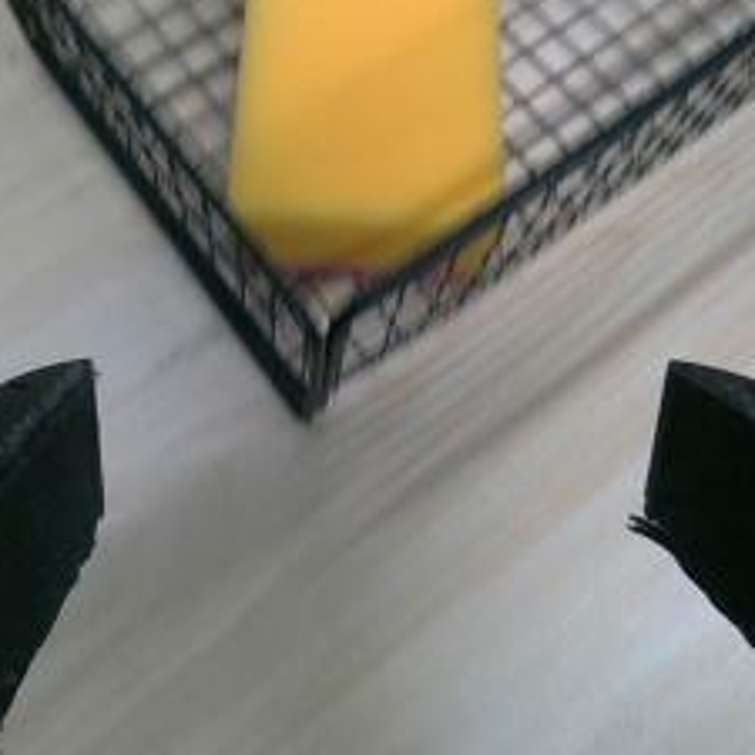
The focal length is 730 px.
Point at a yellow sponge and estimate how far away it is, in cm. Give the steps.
Location: (367, 125)
Endpoints: (236, 110), (498, 110)
Apparent span = 498 - 236 = 262 px
Actual span ≈ 6.7 cm
Depth = focal length · actual span / apparent span = 730 · 6.7 / 262 = 18.7 cm
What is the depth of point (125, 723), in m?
0.177
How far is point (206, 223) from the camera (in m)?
0.187
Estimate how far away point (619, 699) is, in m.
0.179
